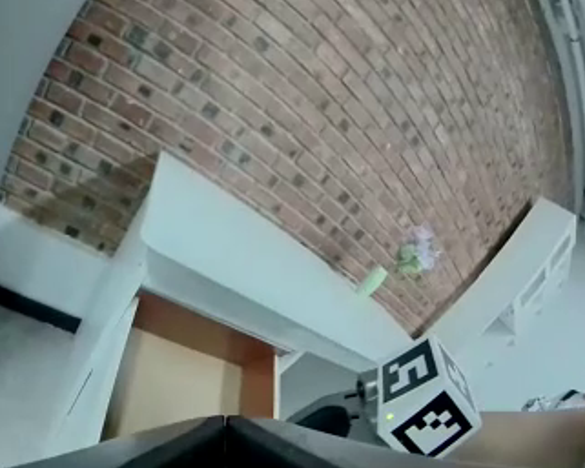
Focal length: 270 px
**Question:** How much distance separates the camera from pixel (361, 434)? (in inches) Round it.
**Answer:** 9

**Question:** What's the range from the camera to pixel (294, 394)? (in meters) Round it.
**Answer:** 1.05

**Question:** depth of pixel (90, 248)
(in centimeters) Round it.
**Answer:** 77

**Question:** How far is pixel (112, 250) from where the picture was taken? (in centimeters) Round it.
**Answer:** 81

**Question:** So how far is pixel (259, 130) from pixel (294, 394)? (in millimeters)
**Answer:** 1029

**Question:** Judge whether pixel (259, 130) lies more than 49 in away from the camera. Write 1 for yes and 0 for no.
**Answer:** 0

